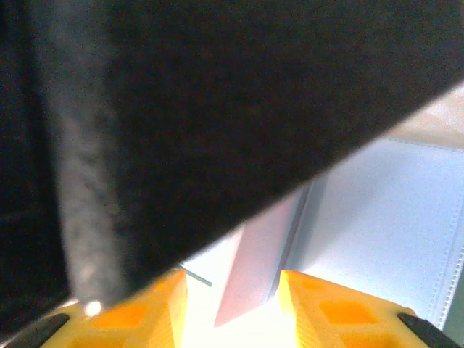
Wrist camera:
- How much do the fingers need to go left or right to get in line with the thin pinkish-grey sheet at (257, 268)? Roughly is fine.
- right: 1 cm
- what is distance of the thin pinkish-grey sheet at (257, 268) to the camera
Roughly is fine.
- 13 cm
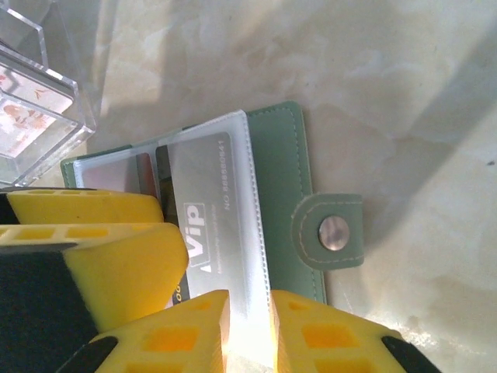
- what is distance of the card holder at (279, 171) to the camera
Roughly is fine.
- 13 cm
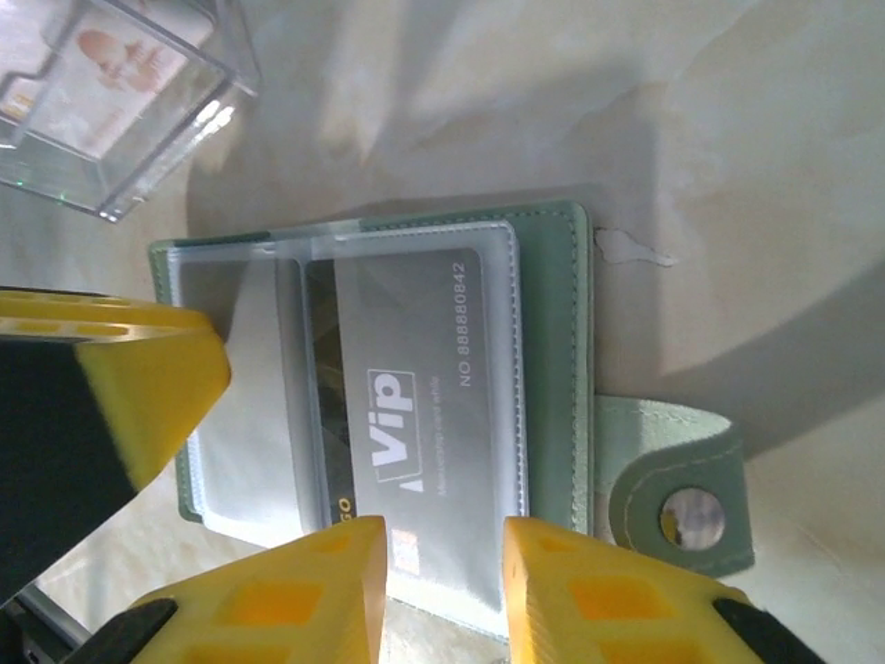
- what is distance of the dark grey credit card to the camera
Roughly is fine.
- 13 cm
